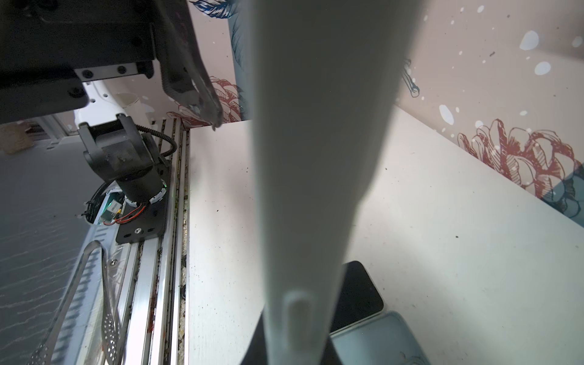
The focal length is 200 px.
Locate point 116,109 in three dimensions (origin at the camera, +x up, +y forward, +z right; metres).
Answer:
(0.102, 0.321, -0.273)

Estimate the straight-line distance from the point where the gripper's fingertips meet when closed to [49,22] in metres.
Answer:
0.176

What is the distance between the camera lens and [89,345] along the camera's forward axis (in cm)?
24.7

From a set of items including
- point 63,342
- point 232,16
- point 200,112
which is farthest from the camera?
point 232,16

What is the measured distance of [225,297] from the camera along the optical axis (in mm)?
289

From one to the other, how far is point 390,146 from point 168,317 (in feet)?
1.922

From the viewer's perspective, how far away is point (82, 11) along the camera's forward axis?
110 mm

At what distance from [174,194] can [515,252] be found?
0.632 metres

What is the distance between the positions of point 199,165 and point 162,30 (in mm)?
386

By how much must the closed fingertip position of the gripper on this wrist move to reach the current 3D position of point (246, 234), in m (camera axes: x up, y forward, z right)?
(-0.040, 0.265, -0.077)

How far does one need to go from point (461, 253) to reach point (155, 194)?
1.818ft

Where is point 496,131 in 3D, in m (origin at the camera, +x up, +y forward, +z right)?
(0.109, 0.504, 0.505)

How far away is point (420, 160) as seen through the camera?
52.1 cm

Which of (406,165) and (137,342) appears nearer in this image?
(137,342)

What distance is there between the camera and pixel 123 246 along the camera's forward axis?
334 millimetres

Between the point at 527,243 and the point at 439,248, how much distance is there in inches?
6.51

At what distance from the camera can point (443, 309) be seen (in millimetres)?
286

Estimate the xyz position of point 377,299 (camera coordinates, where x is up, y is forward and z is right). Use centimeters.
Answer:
(-15.5, 28.3, 12.0)

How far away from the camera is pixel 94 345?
24.6cm

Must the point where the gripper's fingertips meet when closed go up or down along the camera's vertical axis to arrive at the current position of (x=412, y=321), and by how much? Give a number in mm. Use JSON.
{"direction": "down", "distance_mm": 128}

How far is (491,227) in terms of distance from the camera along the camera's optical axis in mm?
385

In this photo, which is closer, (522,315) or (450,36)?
(522,315)

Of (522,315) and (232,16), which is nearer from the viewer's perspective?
(522,315)

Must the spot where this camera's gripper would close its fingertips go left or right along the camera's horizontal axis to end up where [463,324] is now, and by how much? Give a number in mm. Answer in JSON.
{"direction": "right", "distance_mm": 231}

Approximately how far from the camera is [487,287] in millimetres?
307

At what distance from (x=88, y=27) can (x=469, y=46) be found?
740 millimetres

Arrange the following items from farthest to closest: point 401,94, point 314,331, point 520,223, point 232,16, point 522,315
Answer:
1. point 401,94
2. point 232,16
3. point 520,223
4. point 522,315
5. point 314,331
